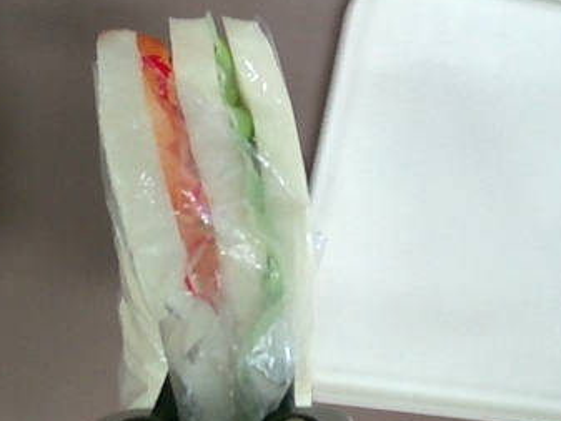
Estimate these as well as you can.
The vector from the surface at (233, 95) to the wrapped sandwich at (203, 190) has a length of 2 centimetres.
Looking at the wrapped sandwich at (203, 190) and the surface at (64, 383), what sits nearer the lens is the wrapped sandwich at (203, 190).
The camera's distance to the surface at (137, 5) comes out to 33 centimetres.
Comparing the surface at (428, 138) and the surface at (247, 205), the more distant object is the surface at (428, 138).
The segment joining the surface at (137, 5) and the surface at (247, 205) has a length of 24 centimetres.
